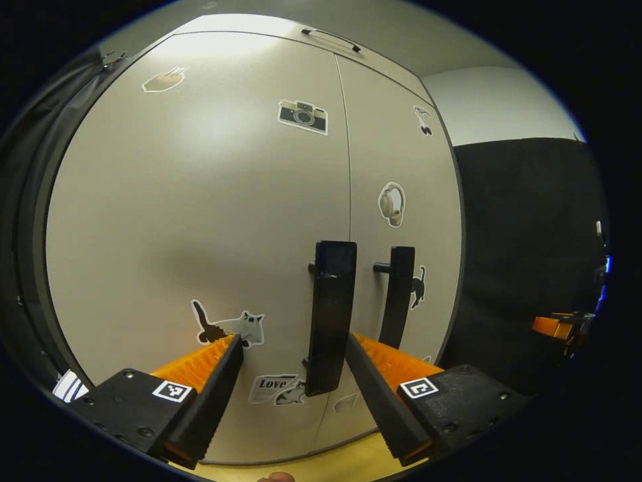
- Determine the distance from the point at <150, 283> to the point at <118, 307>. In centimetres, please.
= 3.6
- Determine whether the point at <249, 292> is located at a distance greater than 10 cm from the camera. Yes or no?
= yes
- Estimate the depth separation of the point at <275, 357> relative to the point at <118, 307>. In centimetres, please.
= 5.7
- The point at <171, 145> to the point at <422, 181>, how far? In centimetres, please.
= 26.9
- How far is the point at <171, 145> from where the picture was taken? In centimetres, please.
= 10.9
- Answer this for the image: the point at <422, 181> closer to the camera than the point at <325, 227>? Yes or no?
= no
